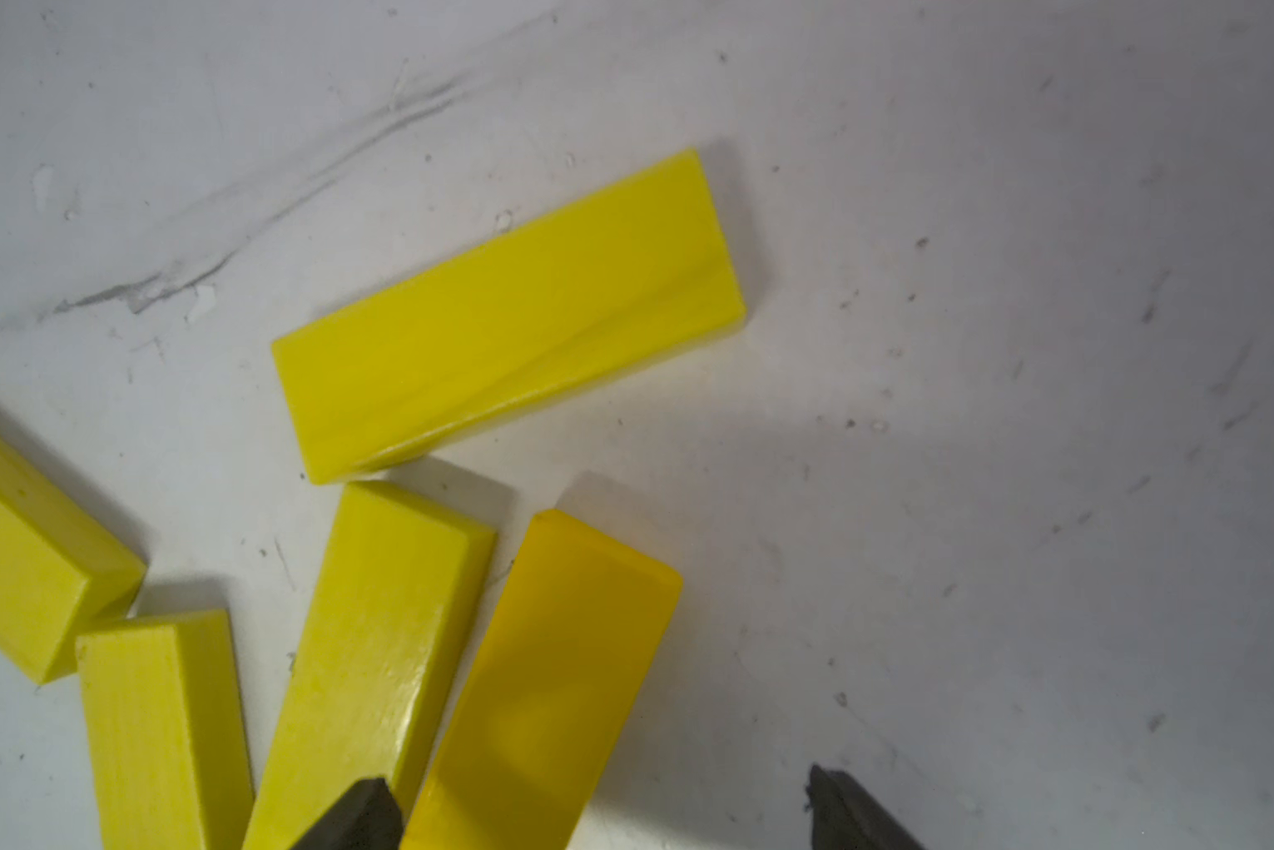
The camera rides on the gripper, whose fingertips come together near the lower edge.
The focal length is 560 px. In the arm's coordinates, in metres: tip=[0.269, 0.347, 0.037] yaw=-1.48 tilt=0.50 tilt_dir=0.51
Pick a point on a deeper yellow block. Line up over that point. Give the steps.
Deeper yellow block: at (542, 690)
Where the gripper would land: (608, 788)
Gap right in the picture: about -0.013 m
Gap up in the picture: about 0.016 m
Picture right, in the arm's axes = (cos(yaw), sin(yaw)) = (cos(-1.48), sin(-1.48)) = (0.091, -0.996)
Picture up, in the arm's axes = (-sin(yaw), cos(yaw)) = (0.996, 0.091)
Move = gap right * picture right + gap up * picture up = -0.013 * (0.091, -0.996) + 0.016 * (0.996, 0.091) = (0.015, 0.014) m
Goal = tip + move = (0.269, 0.347) + (0.015, 0.014) = (0.284, 0.361) m
Distance to move = sqrt(0.015^2 + 0.014^2) = 0.021 m
Lined up before moving (within 0.02 m)? 0.021 >= 0.02, so no
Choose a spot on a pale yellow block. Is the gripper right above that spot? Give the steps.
Pale yellow block: at (369, 657)
Where the gripper would land: (608, 788)
Gap right in the picture: about -0.051 m
Gap up in the picture: about 0.018 m
Picture right, in the arm's axes = (cos(yaw), sin(yaw)) = (cos(-1.48), sin(-1.48)) = (0.091, -0.996)
Picture up, in the arm's axes = (-sin(yaw), cos(yaw)) = (0.996, 0.091)
Move = gap right * picture right + gap up * picture up = -0.051 * (0.091, -0.996) + 0.018 * (0.996, 0.091) = (0.013, 0.052) m
Goal = tip + move = (0.269, 0.347) + (0.013, 0.052) = (0.282, 0.399) m
Distance to move = sqrt(0.013^2 + 0.052^2) = 0.054 m
Lined up (within 0.02 m)? 0.054 >= 0.02, so no
